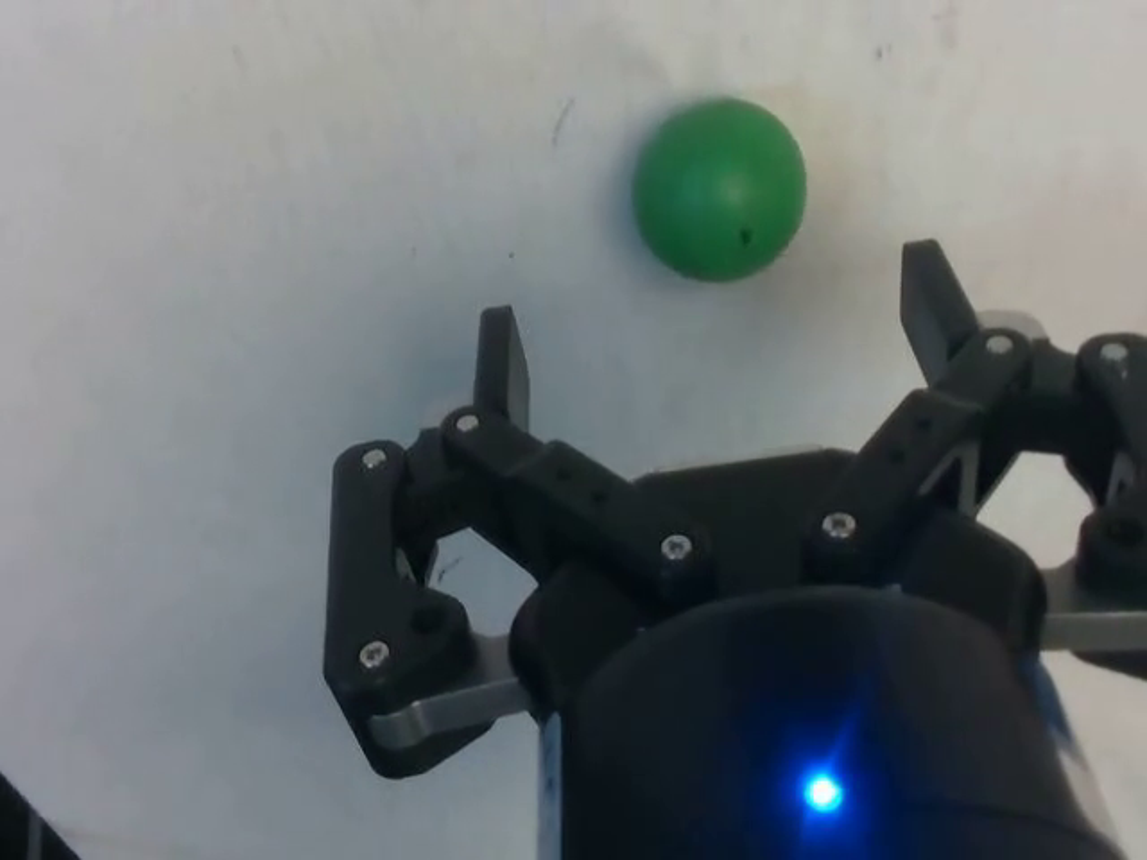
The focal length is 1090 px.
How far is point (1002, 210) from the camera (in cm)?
30.0
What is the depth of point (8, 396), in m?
0.35
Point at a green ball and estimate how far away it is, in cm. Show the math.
Position in the image: (719, 180)
Endpoints: (719, 101), (719, 280)
Span in pixels = 280 - 101 = 179 px
Real span: about 4.3 cm
Distance from the camera = focal length * real span / span in pixels = 1090 * 4.3 / 179 = 26.2 cm
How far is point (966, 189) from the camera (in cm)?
29.6
